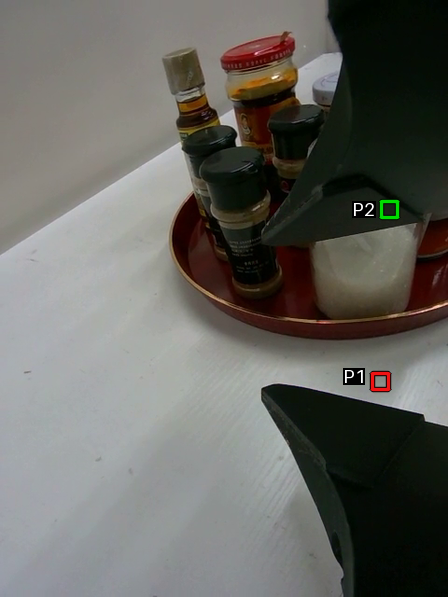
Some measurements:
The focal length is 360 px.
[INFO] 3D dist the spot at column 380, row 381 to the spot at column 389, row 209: 149 millimeters.
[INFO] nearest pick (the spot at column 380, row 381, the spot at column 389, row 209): The spot at column 389, row 209.
